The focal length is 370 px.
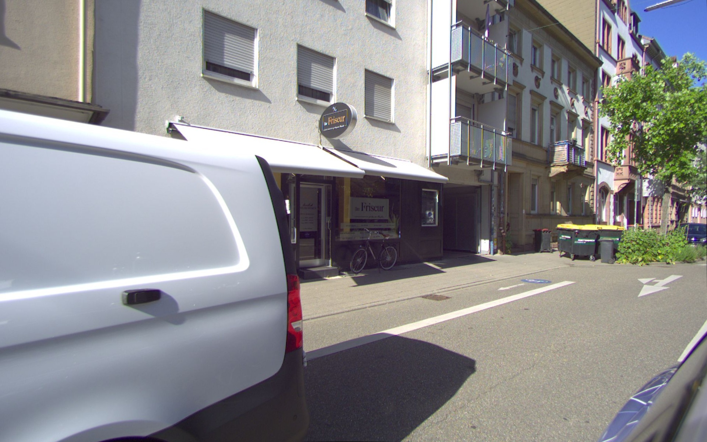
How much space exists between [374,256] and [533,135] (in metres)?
12.9

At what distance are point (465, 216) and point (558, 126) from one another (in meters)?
8.71

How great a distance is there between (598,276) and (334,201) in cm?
747

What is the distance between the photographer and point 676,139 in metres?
14.4

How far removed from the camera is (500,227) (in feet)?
49.9

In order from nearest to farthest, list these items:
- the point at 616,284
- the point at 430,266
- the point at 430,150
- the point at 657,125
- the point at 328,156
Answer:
the point at 328,156, the point at 616,284, the point at 430,266, the point at 430,150, the point at 657,125

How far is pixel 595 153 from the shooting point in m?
22.9

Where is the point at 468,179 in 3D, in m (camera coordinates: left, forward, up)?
(-4.49, 13.73, 1.36)

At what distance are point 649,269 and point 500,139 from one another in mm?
6103

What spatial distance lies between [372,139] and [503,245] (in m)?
8.04

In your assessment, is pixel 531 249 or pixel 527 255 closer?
pixel 527 255

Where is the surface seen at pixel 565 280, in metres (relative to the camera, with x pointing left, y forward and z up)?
(-5.58, 9.40, -1.57)

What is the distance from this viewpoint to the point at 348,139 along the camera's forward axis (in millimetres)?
9911

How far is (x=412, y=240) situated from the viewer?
11726 millimetres

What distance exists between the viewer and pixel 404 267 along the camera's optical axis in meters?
10.8

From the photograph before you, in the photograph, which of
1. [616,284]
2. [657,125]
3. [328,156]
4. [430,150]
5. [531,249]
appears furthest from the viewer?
[531,249]

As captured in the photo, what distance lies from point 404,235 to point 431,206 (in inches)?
71.2

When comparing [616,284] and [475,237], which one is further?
[475,237]

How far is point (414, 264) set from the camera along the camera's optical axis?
1143 cm

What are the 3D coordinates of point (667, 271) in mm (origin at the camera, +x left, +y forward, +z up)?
(-9651, 11076, -1591)

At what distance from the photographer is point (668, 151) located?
14.5 m

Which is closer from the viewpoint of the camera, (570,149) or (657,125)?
(657,125)

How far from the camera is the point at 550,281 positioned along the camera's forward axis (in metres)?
9.14
